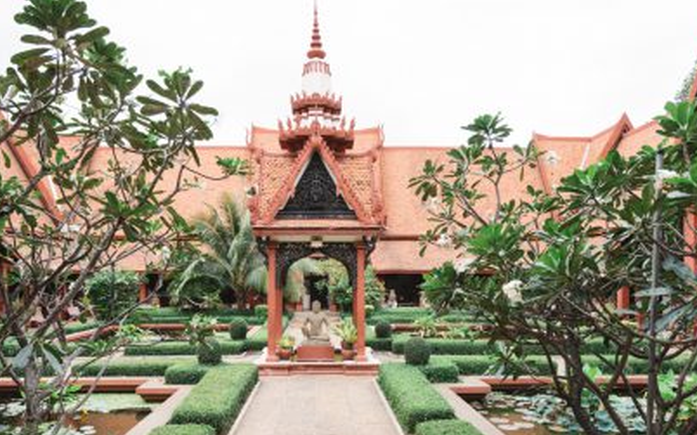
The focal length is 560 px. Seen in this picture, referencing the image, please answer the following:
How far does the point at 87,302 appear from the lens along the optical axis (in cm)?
476

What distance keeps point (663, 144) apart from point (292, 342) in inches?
394

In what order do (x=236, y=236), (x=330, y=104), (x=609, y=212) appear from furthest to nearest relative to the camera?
(x=236, y=236) → (x=330, y=104) → (x=609, y=212)

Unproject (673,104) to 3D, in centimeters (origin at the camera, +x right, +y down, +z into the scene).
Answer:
(184, -64, 340)

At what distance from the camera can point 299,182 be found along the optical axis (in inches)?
496

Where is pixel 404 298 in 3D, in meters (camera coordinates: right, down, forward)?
(2.46, 3.68, 25.27)

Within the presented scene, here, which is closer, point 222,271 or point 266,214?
point 266,214

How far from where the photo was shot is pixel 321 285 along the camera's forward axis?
1086 inches

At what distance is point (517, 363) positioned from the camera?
4841 mm

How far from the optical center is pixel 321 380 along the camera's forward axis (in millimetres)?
11360

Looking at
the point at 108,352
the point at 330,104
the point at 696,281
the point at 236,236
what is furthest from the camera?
the point at 236,236

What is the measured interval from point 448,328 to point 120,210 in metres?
13.2

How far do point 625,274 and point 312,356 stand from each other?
9.40 metres

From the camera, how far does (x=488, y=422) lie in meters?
8.28

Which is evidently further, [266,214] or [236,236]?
[236,236]

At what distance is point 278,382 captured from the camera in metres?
11.1

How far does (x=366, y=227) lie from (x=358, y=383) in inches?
131

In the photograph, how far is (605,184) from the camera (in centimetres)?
369

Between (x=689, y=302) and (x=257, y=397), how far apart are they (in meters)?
8.13

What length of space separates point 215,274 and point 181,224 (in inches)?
701

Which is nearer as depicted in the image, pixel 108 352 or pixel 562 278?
pixel 562 278

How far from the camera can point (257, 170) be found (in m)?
14.2

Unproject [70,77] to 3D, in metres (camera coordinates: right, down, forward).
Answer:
(-1.54, -0.77, 3.05)
